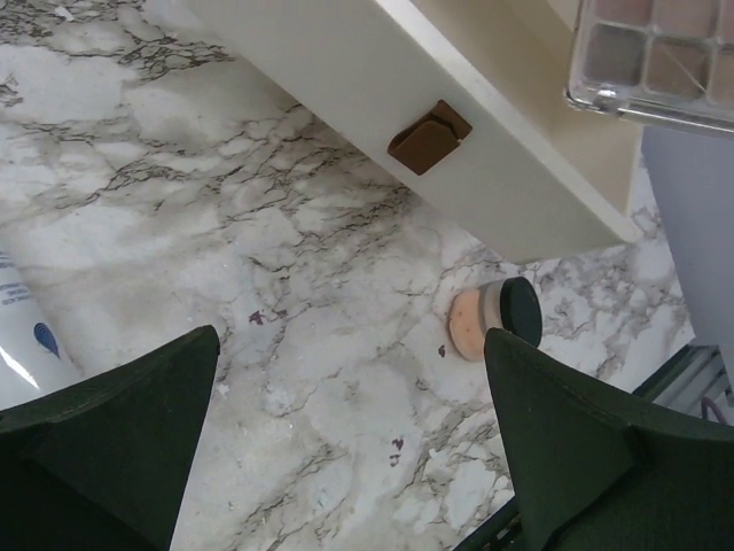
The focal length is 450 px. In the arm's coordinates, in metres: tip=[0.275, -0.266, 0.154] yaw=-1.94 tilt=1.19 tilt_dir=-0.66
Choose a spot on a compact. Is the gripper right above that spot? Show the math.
Compact: at (496, 318)
Spot straight below the gripper: (222, 358)
Gap right in the image ≈ 0.200 m
Gap up in the image ≈ 0.035 m
Image right, in the arm's axes = (cos(yaw), sin(yaw)) = (cos(-1.94), sin(-1.94)) = (-0.361, -0.933)
Image up, in the arm's axes = (-sin(yaw), cos(yaw)) = (0.933, -0.361)
Move = gap right × image right + gap up × image up = 0.200 × (-0.361, -0.933) + 0.035 × (0.933, -0.361) = (-0.040, -0.199) m
Goal = tip + move = (0.275, -0.266) + (-0.040, -0.199) = (0.235, -0.465) m
Length of the move = √((-0.040)² + (-0.199)²) = 0.203 m
Lined up (within 0.02 m)? 0.203 ≥ 0.02, so no
